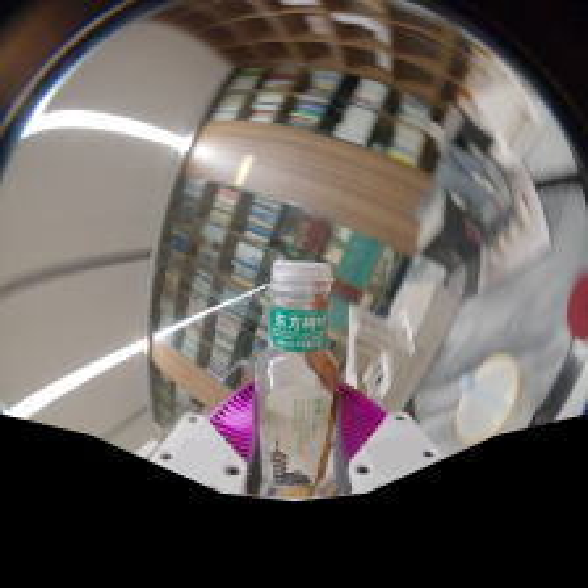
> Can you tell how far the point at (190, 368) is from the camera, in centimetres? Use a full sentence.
By my estimate, the point at (190, 368) is 291 centimeters from the camera.
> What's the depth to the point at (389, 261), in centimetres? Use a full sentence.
In this image, the depth of the point at (389, 261) is roughly 185 centimeters.
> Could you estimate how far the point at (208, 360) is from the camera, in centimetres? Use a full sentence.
The camera is separated from the point at (208, 360) by 275 centimeters.
